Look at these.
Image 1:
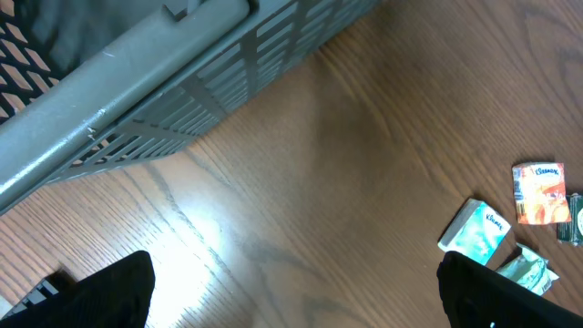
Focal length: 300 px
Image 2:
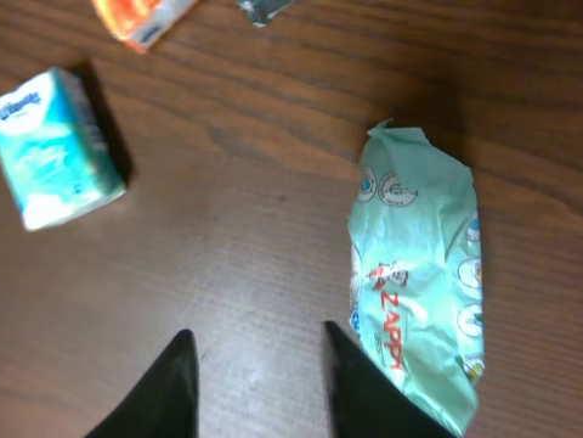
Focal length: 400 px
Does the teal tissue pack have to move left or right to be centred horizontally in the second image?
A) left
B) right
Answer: B
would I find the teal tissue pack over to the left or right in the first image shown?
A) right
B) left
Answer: A
